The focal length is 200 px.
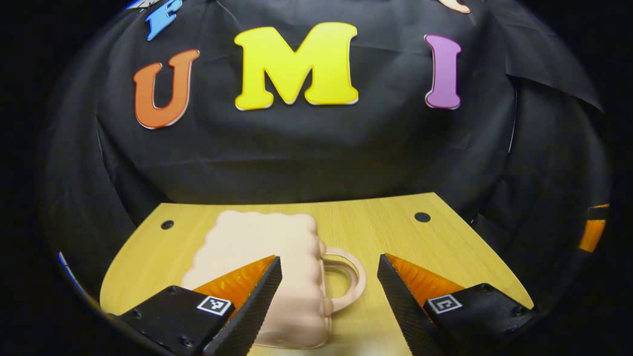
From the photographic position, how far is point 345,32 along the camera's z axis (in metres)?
0.399

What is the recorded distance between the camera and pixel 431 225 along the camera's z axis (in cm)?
50.6

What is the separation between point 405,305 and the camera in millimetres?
76

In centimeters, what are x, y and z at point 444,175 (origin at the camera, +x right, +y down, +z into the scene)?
(48.7, -1.1, 62.7)

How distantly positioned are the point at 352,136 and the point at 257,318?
53.7 centimetres

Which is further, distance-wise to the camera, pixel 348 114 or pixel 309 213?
pixel 309 213

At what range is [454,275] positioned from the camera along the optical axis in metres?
0.323

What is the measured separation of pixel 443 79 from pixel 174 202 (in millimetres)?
1110

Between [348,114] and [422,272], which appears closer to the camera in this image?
[422,272]

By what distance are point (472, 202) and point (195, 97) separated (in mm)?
1144

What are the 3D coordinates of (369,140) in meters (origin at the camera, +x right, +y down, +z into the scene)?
(0.158, -0.128, 0.553)

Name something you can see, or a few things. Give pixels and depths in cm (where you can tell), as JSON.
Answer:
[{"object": "pale wooden table", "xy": [371, 223], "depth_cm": 54.5}, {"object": "small suitcase", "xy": [290, 284]}, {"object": "black cloth wall", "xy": [309, 150], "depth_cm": 56.1}]

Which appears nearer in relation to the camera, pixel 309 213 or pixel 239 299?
pixel 239 299

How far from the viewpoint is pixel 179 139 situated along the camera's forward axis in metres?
0.523

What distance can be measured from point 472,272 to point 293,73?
76.7cm

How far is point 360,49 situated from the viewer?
42.5 centimetres

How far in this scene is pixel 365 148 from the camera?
1.854ft

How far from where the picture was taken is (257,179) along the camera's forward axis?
0.605 m
